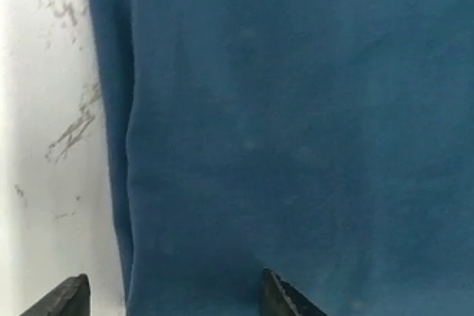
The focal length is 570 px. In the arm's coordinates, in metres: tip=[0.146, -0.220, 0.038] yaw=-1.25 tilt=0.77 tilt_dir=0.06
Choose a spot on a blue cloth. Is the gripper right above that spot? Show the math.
Blue cloth: at (365, 71)
Spot straight below the gripper: (162, 280)
Offset right in the picture ≈ 0.062 m
Offset up in the picture ≈ 0.059 m
Picture right, in the arm's axes = (cos(yaw), sin(yaw)) = (cos(-1.25), sin(-1.25)) = (0.315, -0.949)
Picture up, in the arm's axes = (-sin(yaw), cos(yaw)) = (0.949, 0.315)
Move = offset right × picture right + offset up × picture up = 0.062 × (0.315, -0.949) + 0.059 × (0.949, 0.315) = (0.076, -0.040) m
Goal = tip + move = (0.146, -0.220) + (0.076, -0.040) = (0.222, -0.260) m
Length of the move = √(0.076² + (-0.040)²) = 0.086 m
Lined up (within 0.02 m)? 0.086 ≥ 0.02, so no
